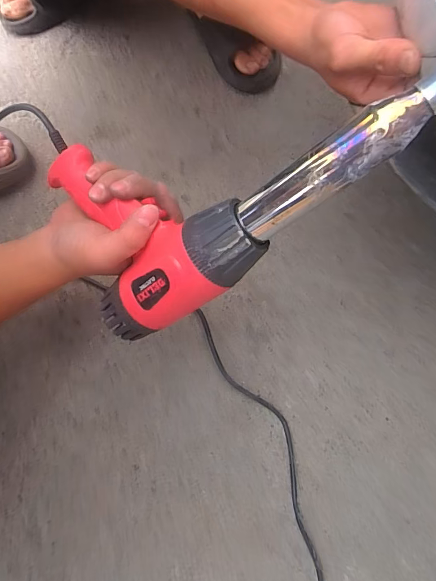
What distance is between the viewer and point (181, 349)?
1.610ft

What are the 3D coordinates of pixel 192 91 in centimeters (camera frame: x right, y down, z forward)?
(-4.6, -34.4, 58.6)

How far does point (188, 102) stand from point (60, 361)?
45.7 cm

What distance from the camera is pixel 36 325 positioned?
480 millimetres

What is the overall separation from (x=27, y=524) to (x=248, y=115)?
0.646 metres

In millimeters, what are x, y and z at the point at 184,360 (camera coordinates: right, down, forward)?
(-47, 92, 487)

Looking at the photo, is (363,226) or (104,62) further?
(104,62)

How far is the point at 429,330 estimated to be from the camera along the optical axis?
51.2cm

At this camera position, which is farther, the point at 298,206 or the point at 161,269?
the point at 161,269

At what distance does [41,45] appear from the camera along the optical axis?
1.961 ft

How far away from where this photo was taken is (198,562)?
0.440 metres

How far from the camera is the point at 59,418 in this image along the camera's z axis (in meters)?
0.460

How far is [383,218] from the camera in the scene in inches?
21.38

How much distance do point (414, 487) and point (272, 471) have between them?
17.4 centimetres

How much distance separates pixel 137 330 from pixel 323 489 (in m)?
0.331

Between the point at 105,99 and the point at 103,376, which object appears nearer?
the point at 103,376

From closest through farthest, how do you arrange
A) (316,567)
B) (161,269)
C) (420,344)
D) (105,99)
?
1. (161,269)
2. (316,567)
3. (420,344)
4. (105,99)

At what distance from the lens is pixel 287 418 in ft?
1.582

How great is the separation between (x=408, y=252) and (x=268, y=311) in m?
0.226

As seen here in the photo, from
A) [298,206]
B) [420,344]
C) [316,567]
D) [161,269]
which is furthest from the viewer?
[420,344]

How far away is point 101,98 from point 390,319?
1.880 ft

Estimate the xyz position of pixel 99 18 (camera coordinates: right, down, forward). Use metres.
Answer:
(-0.220, -0.503, 0.612)

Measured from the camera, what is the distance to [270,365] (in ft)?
1.633
